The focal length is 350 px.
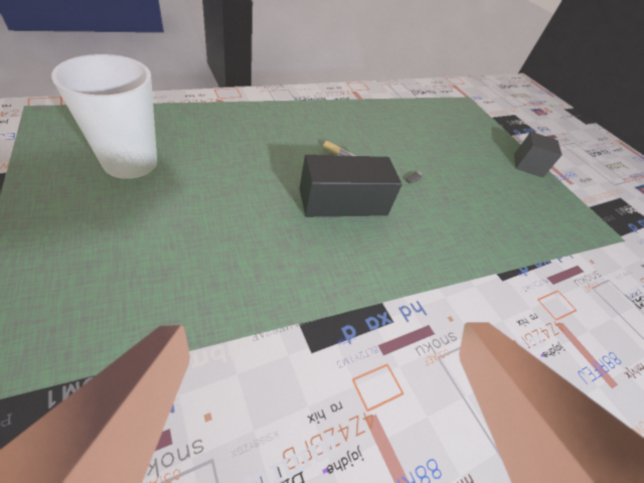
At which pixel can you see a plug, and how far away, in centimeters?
(414,177), 42.0 centimeters

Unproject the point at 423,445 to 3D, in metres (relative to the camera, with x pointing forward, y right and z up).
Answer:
(0.238, 0.069, -0.140)

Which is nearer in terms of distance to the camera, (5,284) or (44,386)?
(44,386)

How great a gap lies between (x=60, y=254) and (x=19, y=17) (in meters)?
2.299

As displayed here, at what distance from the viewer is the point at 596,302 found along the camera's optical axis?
1.147ft

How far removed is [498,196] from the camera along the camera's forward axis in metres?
0.435

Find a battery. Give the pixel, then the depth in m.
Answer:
(336, 149), 0.423 m

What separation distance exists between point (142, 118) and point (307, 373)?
0.850 feet

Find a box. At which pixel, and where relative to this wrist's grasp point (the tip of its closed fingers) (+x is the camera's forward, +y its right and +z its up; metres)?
(348,185), offset (0.222, 0.025, 0.084)

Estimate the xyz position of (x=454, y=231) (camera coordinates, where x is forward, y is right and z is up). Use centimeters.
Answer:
(37.9, 14.5, 1.0)

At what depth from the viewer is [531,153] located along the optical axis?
1.513 ft

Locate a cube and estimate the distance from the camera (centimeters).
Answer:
[537,154], 46.0 centimeters

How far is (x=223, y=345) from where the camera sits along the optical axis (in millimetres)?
257

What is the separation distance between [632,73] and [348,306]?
2.128 feet

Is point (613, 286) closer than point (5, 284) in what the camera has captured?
No

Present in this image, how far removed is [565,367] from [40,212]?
472 millimetres

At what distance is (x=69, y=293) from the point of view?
262mm

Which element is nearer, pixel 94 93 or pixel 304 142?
pixel 94 93

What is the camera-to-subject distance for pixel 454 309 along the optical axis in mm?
314

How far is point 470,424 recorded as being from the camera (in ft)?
0.827

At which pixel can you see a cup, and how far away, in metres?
(112,116), 0.286 metres

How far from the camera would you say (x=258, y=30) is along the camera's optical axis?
2334 mm
